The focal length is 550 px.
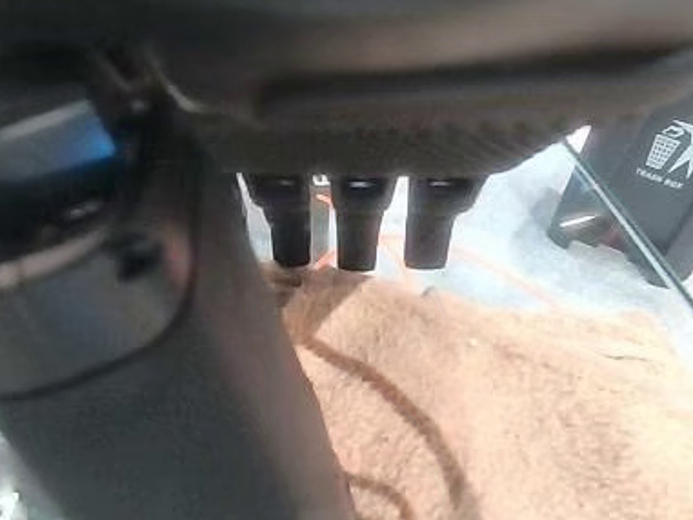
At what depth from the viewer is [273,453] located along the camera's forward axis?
0.08 metres

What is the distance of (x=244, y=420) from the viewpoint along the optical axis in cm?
7.2

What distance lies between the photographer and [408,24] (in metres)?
0.05

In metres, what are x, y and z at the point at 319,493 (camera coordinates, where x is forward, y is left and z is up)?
(0.090, 0.005, -0.040)

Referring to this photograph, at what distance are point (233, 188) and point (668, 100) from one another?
49 millimetres

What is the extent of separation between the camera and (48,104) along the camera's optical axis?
0.172ft

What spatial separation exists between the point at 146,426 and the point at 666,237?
102.8cm

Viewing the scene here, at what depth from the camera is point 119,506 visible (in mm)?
69

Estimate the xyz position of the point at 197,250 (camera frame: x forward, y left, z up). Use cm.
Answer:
(6.2, 1.7, 0.1)

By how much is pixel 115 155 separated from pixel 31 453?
0.04 metres

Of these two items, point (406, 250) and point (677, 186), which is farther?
point (677, 186)

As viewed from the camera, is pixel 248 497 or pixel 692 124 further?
pixel 692 124

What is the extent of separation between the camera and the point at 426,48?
0.176 ft

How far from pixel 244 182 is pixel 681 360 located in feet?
0.58

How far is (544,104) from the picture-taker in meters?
0.06

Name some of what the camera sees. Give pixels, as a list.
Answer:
- cloth (592, 508)

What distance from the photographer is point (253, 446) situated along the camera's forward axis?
0.07 metres

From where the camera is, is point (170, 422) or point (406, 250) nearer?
point (170, 422)
